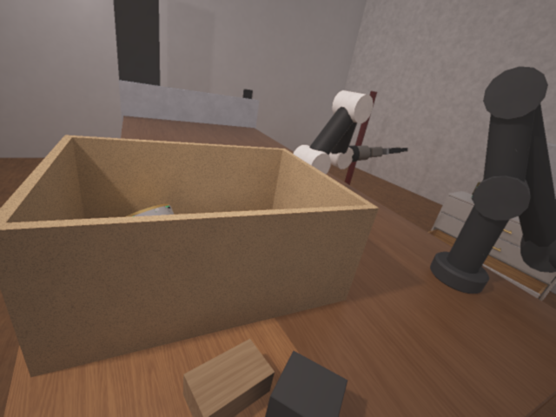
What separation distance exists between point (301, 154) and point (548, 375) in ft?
1.999

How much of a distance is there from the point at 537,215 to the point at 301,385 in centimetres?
56.0

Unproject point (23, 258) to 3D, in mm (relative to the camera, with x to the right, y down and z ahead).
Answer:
(-205, 40, 219)

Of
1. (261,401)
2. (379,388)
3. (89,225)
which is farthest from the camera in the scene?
(379,388)

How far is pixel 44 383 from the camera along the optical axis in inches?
10.53

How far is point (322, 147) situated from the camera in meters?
0.728

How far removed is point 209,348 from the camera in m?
0.330

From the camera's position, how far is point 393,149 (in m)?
0.929

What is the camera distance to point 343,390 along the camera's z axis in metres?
0.266

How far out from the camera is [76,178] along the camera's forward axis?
1.481ft

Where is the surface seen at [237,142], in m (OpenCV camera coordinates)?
(-0.199, -0.323, 1.336)

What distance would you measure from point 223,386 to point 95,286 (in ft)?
0.508

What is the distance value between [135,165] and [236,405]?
414mm

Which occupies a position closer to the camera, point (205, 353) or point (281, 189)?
point (205, 353)

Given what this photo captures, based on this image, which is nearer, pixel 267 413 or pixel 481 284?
pixel 267 413

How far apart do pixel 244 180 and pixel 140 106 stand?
1.218 meters

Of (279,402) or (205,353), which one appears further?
(205,353)

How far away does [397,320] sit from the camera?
427 millimetres

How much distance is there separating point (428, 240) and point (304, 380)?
577mm

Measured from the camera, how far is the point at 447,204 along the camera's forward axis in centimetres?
168.0

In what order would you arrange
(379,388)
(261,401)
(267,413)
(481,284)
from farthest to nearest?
(481,284) → (379,388) → (261,401) → (267,413)

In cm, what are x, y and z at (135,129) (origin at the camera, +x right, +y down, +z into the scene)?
(-65.3, -36.5, 124.8)

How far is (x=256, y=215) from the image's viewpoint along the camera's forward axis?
0.296 meters
